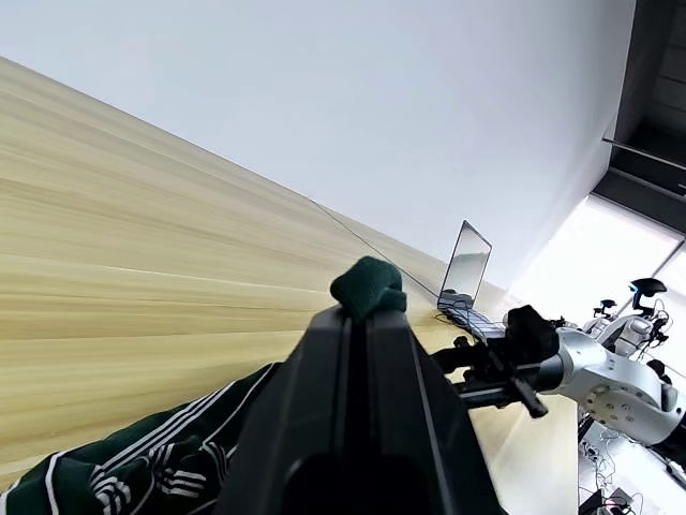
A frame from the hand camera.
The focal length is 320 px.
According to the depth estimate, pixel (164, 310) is 10.1in from the camera.
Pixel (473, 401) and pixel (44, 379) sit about 11.4in from each other.
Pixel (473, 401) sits 11.0in from the camera.
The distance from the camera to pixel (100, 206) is 13.1in.
